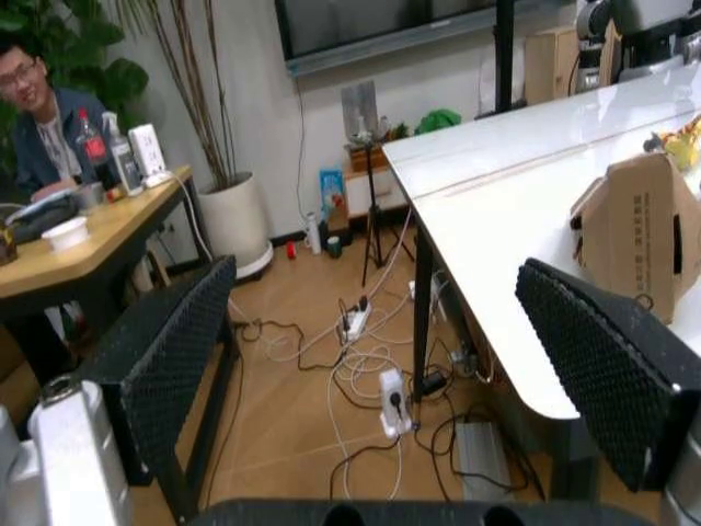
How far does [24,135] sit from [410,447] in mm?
1878

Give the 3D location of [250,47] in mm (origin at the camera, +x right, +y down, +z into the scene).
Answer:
(-666, -1071, 2361)

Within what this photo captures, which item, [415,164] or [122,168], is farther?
[122,168]

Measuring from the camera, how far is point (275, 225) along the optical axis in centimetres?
272.3

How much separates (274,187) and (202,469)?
1698 mm

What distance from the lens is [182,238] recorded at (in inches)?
105.99

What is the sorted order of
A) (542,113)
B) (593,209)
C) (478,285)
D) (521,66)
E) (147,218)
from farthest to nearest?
1. (521,66)
2. (147,218)
3. (542,113)
4. (478,285)
5. (593,209)

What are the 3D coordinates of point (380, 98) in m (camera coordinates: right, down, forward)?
(0.213, -0.869, 2.512)

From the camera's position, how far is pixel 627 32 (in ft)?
3.494

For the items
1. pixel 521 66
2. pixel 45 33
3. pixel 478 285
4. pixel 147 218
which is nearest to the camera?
pixel 478 285

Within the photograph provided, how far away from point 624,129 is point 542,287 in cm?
71.2

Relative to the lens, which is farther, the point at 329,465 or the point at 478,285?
the point at 329,465

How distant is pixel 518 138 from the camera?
2.360ft

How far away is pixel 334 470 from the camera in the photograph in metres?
1.210

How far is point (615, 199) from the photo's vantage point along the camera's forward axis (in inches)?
10.55

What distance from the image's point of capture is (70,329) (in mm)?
2175

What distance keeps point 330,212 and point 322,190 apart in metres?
0.136

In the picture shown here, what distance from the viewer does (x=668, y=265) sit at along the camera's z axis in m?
0.260

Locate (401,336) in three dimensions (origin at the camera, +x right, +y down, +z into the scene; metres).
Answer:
(0.239, 0.259, 1.669)

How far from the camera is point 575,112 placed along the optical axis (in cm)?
78.5

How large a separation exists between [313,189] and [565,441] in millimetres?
2502

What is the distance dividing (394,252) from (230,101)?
1374 millimetres

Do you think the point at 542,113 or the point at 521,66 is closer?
the point at 542,113
